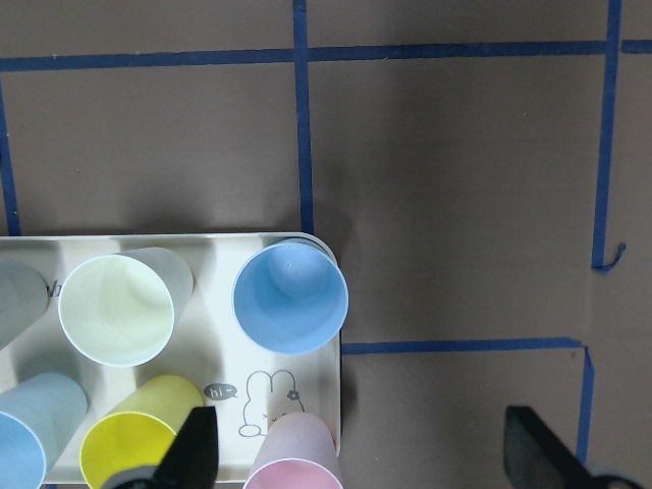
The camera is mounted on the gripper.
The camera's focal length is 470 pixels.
Relative to the photo, should the blue cup @ (290, 292) be pushed down or up so it arrives at the pink cup @ (297, 457)?
=> down
i'm wondering: would 13 cm forward leave the fingertips short of the blue cup @ (290, 292)? Write 1 for yes and 0 for no.
=> 1
Considering only the image, should the blue cup @ (290, 292) be slid left or right to align with the gripper?
=> right
